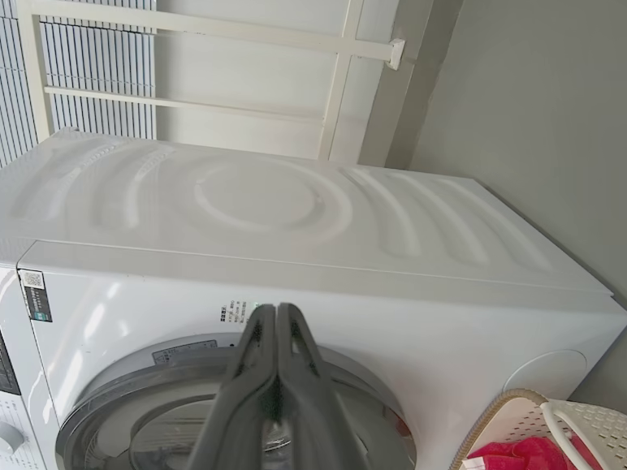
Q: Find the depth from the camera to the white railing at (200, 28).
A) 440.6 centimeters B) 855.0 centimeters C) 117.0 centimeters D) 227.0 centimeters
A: C
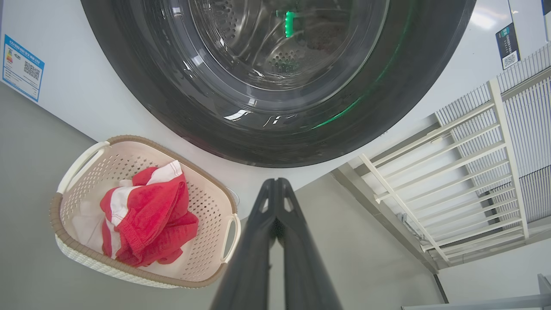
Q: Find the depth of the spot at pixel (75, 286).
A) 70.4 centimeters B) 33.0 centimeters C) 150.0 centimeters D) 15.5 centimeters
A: B
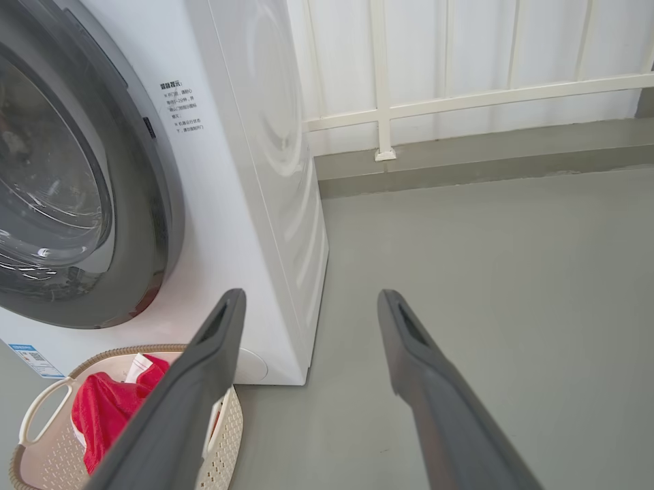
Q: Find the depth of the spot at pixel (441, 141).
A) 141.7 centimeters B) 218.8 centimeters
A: A
